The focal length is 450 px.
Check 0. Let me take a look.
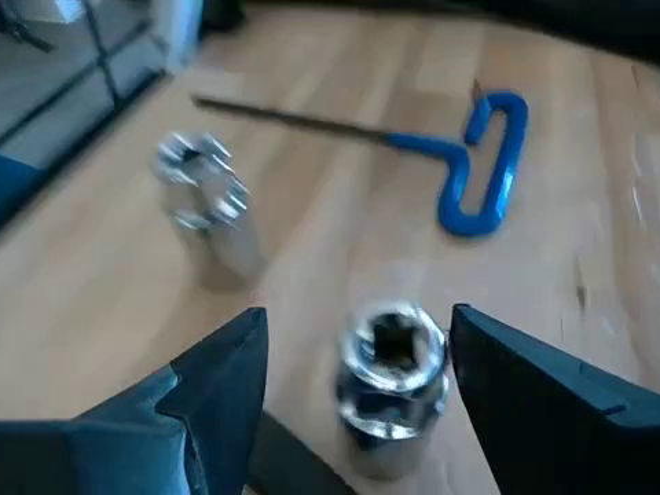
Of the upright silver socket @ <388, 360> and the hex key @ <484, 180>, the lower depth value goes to the upright silver socket.
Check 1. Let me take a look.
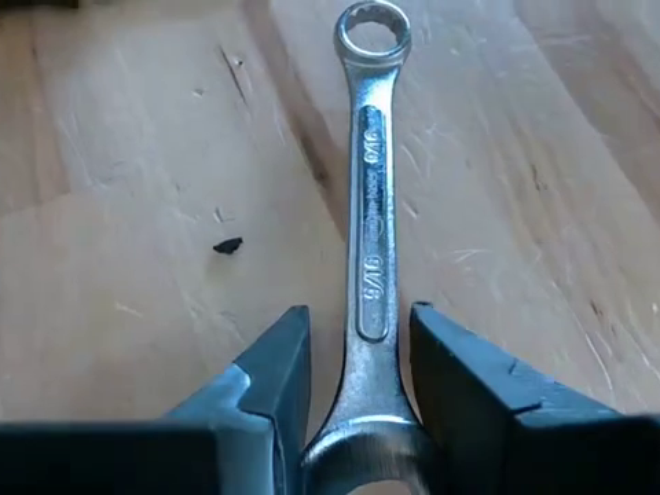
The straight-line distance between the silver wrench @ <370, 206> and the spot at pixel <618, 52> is eleven centimetres.
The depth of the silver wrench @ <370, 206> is eleven centimetres.
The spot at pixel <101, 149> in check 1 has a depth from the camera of twelve centimetres.
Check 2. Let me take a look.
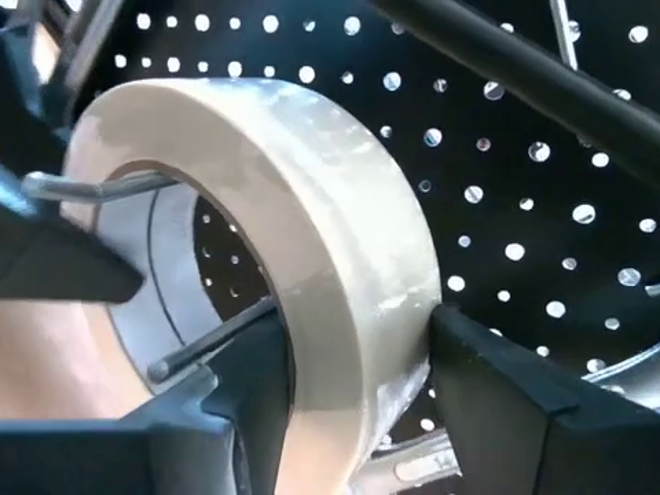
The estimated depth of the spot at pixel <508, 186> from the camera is sixteen centimetres.
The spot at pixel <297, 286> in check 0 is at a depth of eighteen centimetres.
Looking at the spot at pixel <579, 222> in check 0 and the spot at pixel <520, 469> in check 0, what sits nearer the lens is the spot at pixel <520, 469> in check 0.
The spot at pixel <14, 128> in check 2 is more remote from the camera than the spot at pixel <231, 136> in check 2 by six centimetres.
